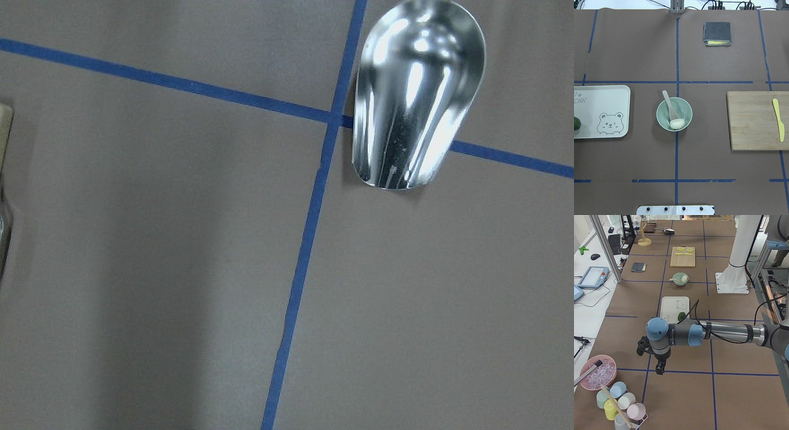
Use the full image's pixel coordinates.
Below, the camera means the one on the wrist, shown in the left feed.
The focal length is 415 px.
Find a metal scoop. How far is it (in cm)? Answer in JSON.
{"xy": [417, 94], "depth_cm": 32.7}
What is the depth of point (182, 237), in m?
0.35
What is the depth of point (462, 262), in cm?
36.5
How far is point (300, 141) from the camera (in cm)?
35.3
